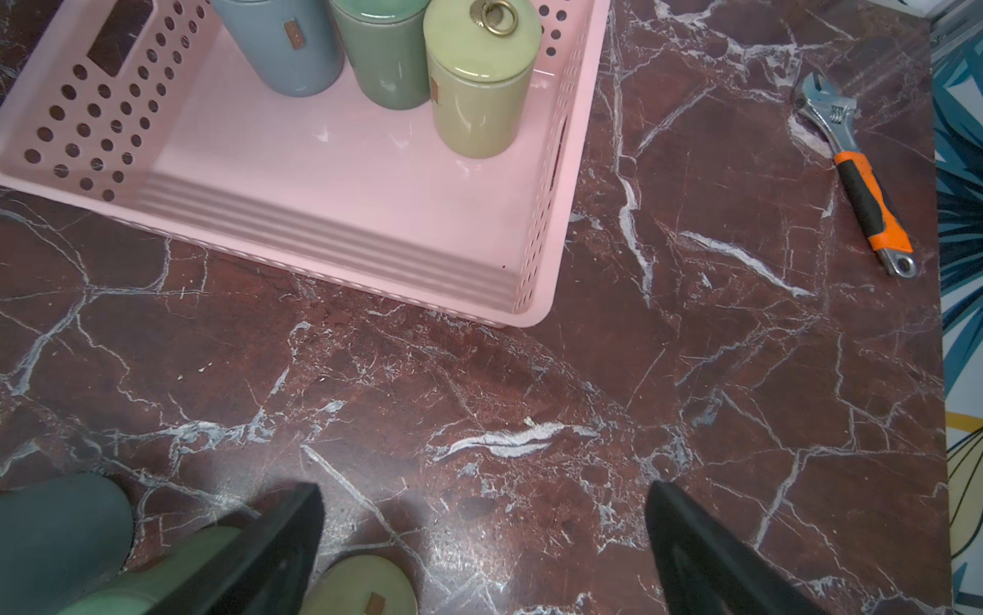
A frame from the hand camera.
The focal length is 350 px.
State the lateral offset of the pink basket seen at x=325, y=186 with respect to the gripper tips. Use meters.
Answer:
left: 0.136 meters
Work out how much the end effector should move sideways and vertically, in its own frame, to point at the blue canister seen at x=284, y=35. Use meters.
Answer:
left: 0.148 meters, up: 0.139 meters
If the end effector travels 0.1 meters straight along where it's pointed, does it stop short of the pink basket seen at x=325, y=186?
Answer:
yes
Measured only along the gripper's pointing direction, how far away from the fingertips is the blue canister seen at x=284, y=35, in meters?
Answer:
approximately 0.245 meters
